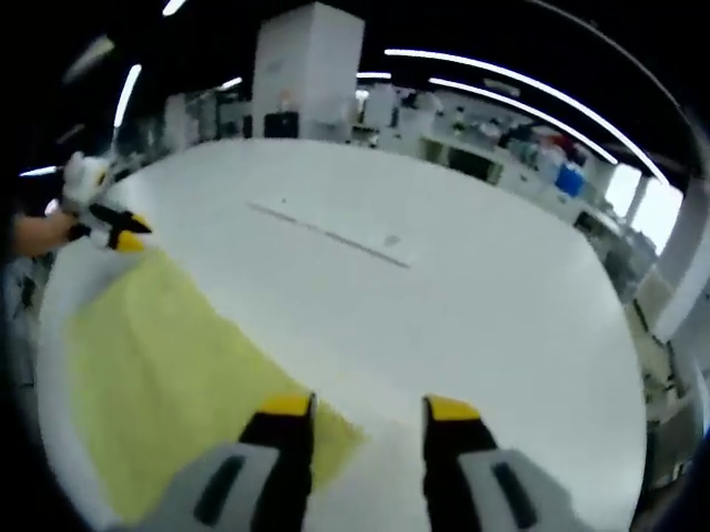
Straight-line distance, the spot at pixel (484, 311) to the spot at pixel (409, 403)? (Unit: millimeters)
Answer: 134 millimeters
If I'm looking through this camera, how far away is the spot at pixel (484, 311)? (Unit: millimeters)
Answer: 225 millimeters
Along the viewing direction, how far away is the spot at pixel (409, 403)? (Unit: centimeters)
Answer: 15 centimeters
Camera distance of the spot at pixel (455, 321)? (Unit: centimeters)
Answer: 21 centimeters
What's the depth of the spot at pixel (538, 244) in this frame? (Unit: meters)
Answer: 0.37 meters
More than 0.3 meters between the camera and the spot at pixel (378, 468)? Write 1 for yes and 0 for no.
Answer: 0
